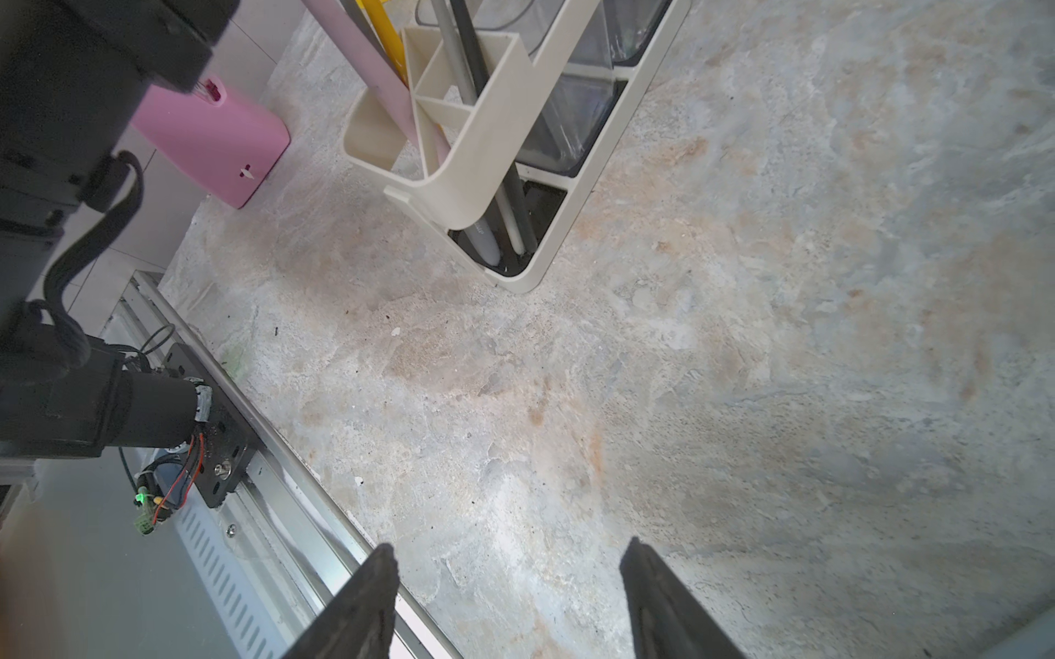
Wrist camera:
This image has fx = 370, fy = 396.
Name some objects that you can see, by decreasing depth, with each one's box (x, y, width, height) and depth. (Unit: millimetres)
- pink plastic container: [131, 76, 159, 132]; 412 mm
- yellow utensil: [362, 0, 45, 83]; 174 mm
- white utensil holder: [342, 0, 349, 293]; 165 mm

